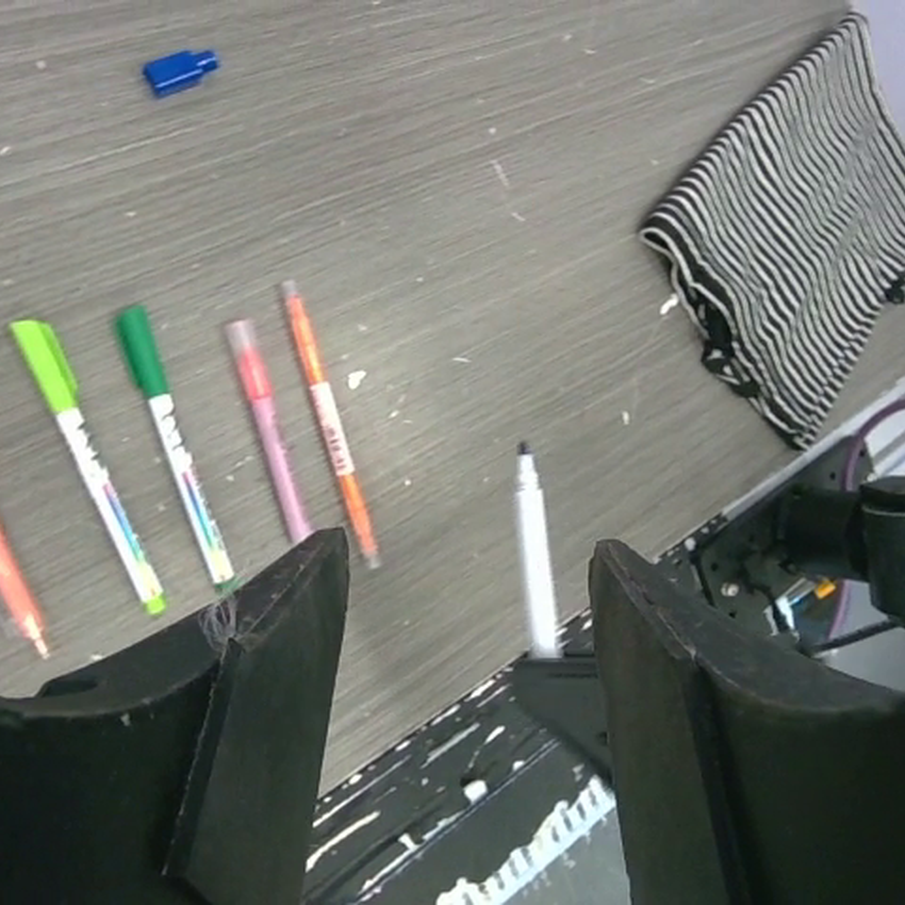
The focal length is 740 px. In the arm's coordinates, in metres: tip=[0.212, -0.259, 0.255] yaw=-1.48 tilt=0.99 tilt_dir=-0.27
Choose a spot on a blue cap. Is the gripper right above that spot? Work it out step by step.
Blue cap: pixel (180, 70)
Spot straight below the gripper: (228, 493)
Offset right in the image: about -0.028 m
Offset up in the image: about 0.196 m
Image right, in the arm's axes = (cos(yaw), sin(yaw)) = (cos(-1.48), sin(-1.48)) = (0.091, -0.996)
Image up, in the arm's axes = (-sin(yaw), cos(yaw)) = (0.996, 0.091)
Move = offset right * image right + offset up * image up = -0.028 * (0.091, -0.996) + 0.196 * (0.996, 0.091) = (0.193, 0.046) m
Goal = tip + move = (0.212, -0.259) + (0.193, 0.046) = (0.405, -0.213) m
Length of the move = sqrt(0.193^2 + 0.046^2) = 0.198 m
Lined up (within 0.02 m)? 0.198 >= 0.02, so no
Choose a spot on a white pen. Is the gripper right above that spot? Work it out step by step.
White pen: pixel (532, 513)
Spot straight below the gripper: (228, 493)
Offset right in the image: about 0.067 m
Offset up in the image: about -0.001 m
Image right, in the arm's axes = (cos(yaw), sin(yaw)) = (cos(-1.48), sin(-1.48)) = (0.091, -0.996)
Image up, in the arm's axes = (-sin(yaw), cos(yaw)) = (0.996, 0.091)
Move = offset right * image right + offset up * image up = 0.067 * (0.091, -0.996) + (-0.001) * (0.996, 0.091) = (0.005, -0.067) m
Goal = tip + move = (0.212, -0.259) + (0.005, -0.067) = (0.217, -0.326) m
Length of the move = sqrt(0.005^2 + (-0.067)^2) = 0.067 m
Lined up (within 0.02 m)? 0.067 >= 0.02, so no
